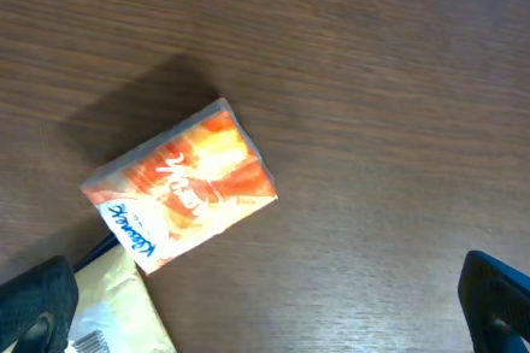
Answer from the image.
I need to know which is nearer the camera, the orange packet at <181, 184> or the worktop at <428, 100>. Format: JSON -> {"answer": "orange packet"}
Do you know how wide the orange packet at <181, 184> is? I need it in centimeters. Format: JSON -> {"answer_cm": 5.3}
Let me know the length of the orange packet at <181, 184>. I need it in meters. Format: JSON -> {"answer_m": 0.074}
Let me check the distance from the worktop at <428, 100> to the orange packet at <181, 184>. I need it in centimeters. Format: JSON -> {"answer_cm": 13.8}
